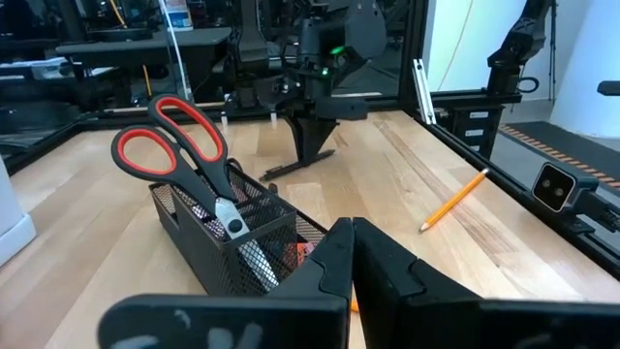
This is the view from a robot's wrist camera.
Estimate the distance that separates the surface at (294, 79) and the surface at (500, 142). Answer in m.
Somewhere around 2.894 m.
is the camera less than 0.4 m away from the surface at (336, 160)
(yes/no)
No
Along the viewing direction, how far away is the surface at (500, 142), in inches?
That's 108.8 in.
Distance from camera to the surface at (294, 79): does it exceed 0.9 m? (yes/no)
No
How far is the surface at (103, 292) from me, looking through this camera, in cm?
The camera is 28.0 cm from the surface at (103, 292).
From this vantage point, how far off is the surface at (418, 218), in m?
0.363 m or so.
